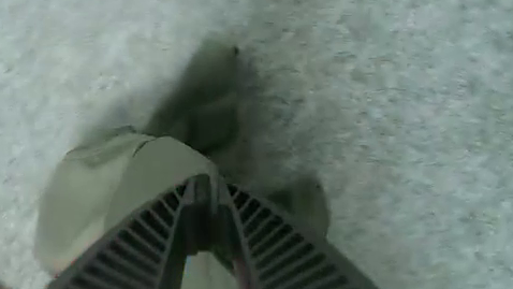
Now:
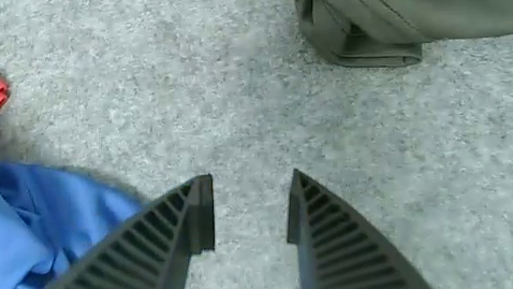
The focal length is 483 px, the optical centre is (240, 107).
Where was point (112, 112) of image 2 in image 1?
out of view
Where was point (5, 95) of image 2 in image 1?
out of view
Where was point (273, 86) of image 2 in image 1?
hidden
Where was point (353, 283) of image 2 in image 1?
on the gripper
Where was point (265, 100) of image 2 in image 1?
hidden
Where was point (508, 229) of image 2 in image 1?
out of view
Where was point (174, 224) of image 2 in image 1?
on the gripper
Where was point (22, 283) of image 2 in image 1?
out of view
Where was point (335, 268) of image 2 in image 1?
on the gripper
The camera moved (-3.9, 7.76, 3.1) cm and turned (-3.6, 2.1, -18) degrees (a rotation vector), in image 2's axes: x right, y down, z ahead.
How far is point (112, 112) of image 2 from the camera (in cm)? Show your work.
Match in image 1: out of view, so can't triangulate
Estimated depth ≈ 28.8 cm
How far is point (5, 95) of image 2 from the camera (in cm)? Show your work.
Match in image 1: out of view, so can't triangulate
Estimated depth ≈ 29.5 cm
